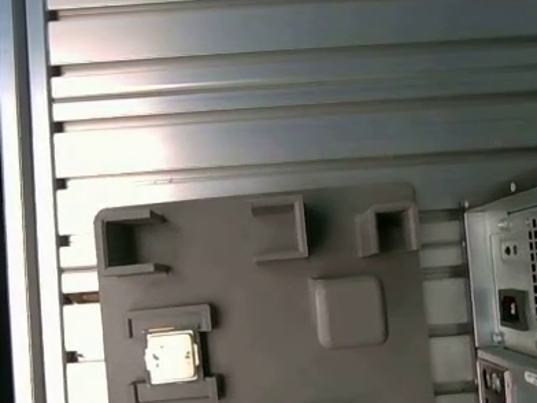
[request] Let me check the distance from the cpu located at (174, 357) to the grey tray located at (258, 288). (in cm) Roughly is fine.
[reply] roughly 7 cm
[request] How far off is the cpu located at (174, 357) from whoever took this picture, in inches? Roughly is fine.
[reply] roughly 14 in
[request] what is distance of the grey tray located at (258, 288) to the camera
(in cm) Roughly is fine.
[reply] roughly 37 cm
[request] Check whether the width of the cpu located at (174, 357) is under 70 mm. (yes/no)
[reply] yes
